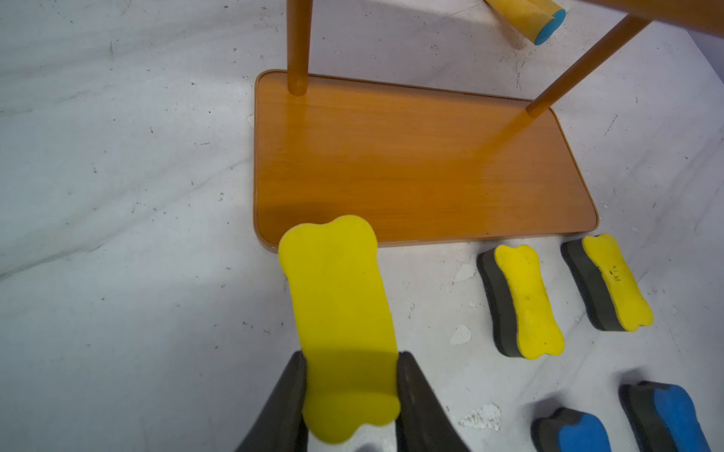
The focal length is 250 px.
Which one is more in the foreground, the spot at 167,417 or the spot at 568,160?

spot at 167,417

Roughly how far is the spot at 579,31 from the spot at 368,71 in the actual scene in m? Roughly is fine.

0.36

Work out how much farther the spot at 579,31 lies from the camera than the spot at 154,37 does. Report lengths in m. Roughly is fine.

0.17

